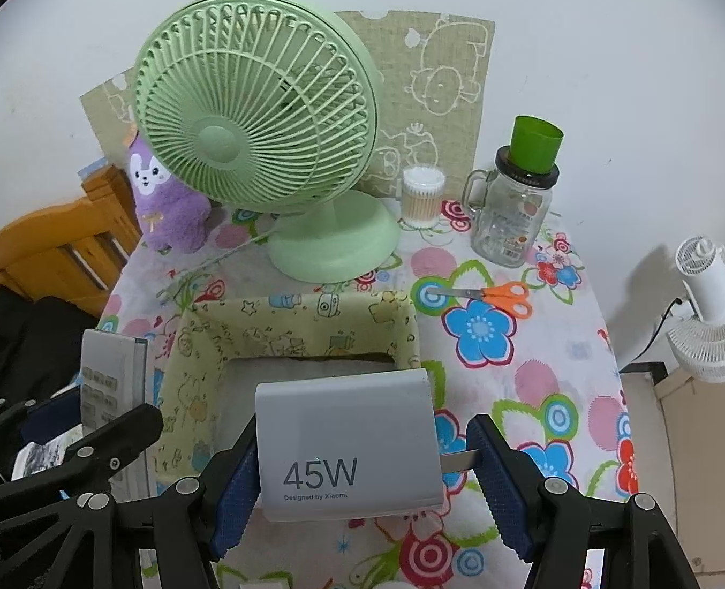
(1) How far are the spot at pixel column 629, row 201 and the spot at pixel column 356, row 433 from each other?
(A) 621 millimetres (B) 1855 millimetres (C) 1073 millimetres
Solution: (A)
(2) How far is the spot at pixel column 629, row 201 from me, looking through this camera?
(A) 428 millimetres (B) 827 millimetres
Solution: (A)
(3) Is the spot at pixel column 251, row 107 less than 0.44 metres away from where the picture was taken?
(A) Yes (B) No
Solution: (A)
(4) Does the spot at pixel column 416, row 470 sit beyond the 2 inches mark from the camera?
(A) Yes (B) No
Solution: (A)
